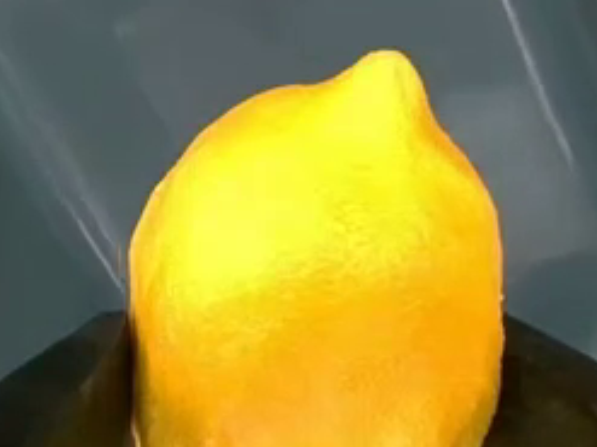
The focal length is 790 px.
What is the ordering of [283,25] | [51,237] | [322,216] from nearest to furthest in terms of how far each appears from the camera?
[322,216] → [283,25] → [51,237]

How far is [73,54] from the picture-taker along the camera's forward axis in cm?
17.6

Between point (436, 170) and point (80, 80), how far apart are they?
0.119 m

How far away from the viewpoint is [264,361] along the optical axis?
86 mm

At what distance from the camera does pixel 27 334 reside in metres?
0.178

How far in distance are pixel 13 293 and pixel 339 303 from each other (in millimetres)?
117

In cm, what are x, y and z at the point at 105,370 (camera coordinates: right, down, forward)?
(-2.2, 1.6, 8.6)

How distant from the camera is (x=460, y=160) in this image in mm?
88

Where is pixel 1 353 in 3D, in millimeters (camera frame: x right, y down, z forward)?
(-67, 29, 171)

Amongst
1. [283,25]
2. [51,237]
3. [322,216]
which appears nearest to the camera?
[322,216]

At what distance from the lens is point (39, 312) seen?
182 mm

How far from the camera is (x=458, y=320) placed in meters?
0.085

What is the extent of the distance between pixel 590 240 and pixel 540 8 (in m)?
0.051

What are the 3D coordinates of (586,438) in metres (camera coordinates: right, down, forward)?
(0.027, 0.021, 0.078)

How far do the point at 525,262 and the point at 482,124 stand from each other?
0.034 meters

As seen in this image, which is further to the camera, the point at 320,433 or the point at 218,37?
the point at 218,37

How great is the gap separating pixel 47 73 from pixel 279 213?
0.117 m

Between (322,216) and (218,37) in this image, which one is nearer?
(322,216)

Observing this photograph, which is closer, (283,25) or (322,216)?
(322,216)

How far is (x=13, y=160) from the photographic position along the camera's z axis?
183 millimetres

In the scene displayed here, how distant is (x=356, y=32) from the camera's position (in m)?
0.162

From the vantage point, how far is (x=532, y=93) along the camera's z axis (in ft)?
0.527
